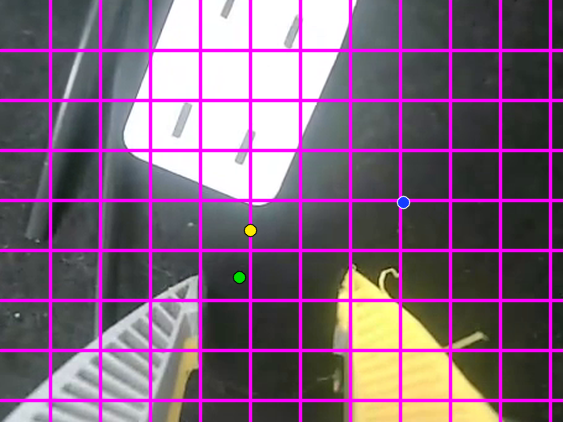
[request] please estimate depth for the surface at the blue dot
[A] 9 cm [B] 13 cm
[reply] [B]
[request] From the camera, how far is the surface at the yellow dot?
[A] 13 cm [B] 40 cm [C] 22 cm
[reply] [A]
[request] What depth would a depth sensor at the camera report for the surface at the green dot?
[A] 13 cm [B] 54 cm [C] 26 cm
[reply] [A]
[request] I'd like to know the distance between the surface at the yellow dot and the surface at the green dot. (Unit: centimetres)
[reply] 1 cm
